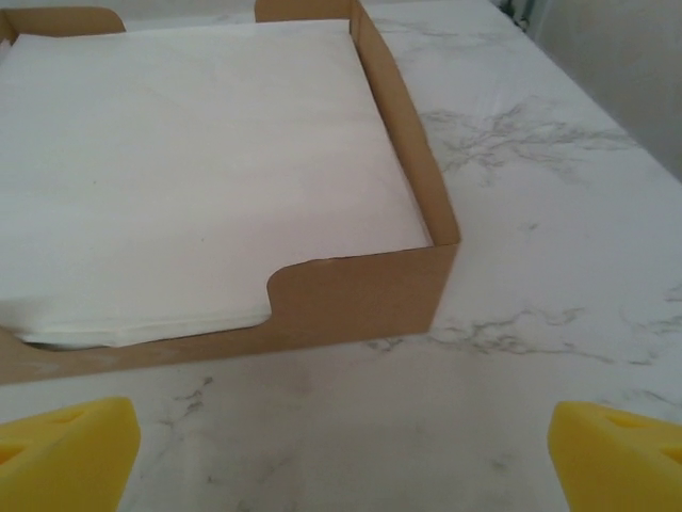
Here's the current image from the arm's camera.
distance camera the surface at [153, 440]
It's roughly 15 cm from the lens.

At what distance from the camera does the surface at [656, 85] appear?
The depth is 31 cm.

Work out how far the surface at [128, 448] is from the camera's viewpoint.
It's roughly 9 cm from the lens.

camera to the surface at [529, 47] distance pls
34 cm, roughly.

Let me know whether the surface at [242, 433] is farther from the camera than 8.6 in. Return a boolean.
false

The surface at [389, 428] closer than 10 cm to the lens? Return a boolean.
false

